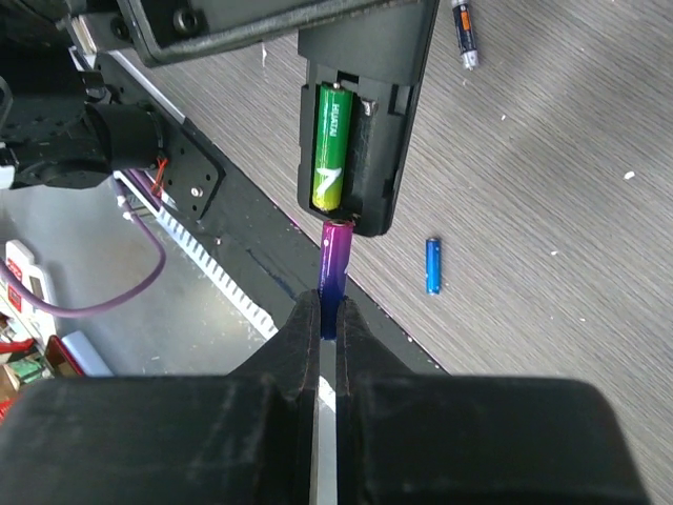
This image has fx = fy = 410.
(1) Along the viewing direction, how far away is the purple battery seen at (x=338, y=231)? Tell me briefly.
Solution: Somewhere near 13.5 cm.
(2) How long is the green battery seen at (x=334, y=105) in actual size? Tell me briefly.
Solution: Around 4.2 cm long.
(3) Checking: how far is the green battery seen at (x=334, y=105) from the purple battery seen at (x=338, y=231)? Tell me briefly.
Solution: Roughly 3.9 cm.
